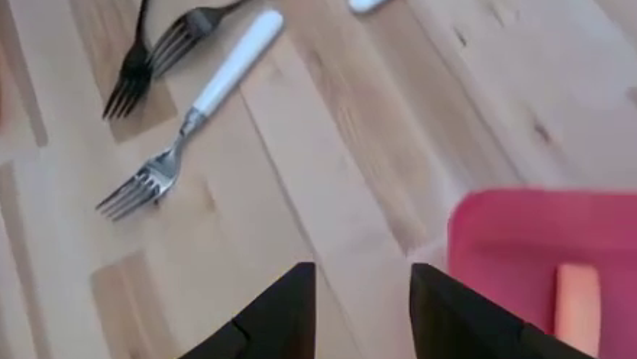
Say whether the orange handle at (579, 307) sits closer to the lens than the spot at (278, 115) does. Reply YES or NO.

YES

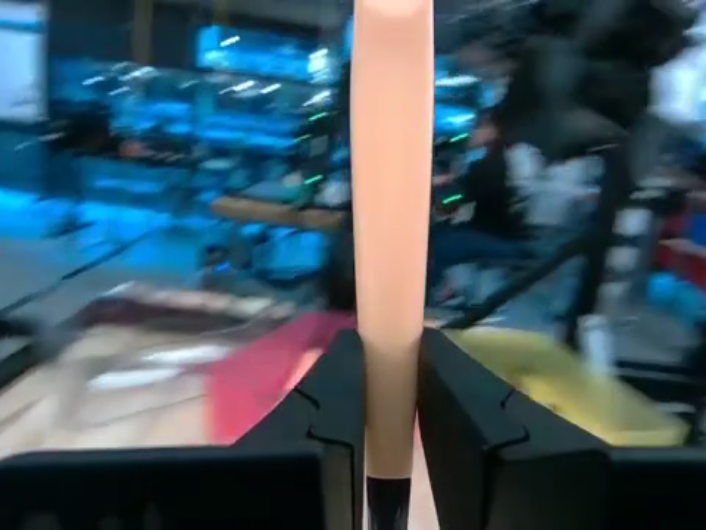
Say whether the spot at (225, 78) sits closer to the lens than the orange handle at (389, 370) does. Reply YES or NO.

NO

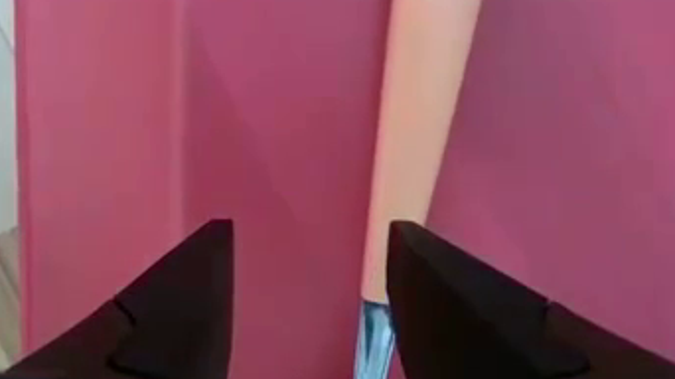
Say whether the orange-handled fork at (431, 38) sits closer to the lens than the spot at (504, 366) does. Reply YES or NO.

NO

